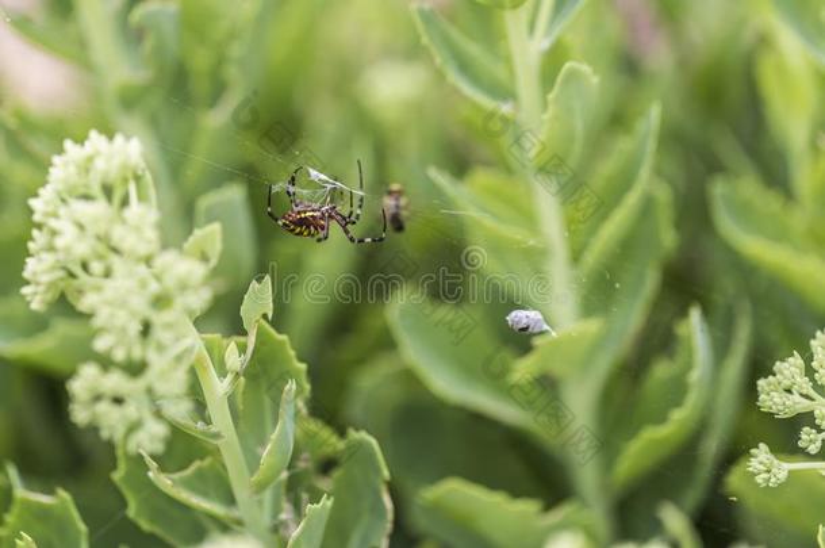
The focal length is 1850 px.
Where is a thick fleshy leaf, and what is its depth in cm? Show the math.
Pixel: (721, 412)
Edges: (691, 509), (748, 306)
Apparent span = √((748 − 691)² + (509 − 306)²) = 211 px
Physical span ≈ 5.4 cm
Depth = focal length × physical span / apparent span = 1850 × 5.4 / 211 = 47.3 cm
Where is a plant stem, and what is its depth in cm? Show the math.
Pixel: (230, 445)
Edges: (200, 345), (265, 543)
Apparent span = √((265 − 200)² + (543 − 345)²) = 208 px
Physical span ≈ 4.4 cm
Depth = focal length × physical span / apparent span = 1850 × 4.4 / 208 = 39.1 cm
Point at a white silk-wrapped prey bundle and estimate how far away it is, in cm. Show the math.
Pixel: (528, 322)
Edges: (507, 317), (555, 332)
Apparent span = √((555 − 507)² + (332 − 317)²) = 50 px
Physical span ≈ 1.1 cm
Depth = focal length × physical span / apparent span = 1850 × 1.1 / 50 = 40.7 cm
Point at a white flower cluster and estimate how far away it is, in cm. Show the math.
Pixel: (115, 286)
Edges: (88, 137), (153, 451)
Apparent span = √((153 − 88)² + (451 − 137)²) = 321 px
Physical span ≈ 6.5 cm
Depth = focal length × physical span / apparent span = 1850 × 6.5 / 321 = 37.5 cm
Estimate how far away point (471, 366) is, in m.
0.491
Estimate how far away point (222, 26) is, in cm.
53.5
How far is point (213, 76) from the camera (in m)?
0.542
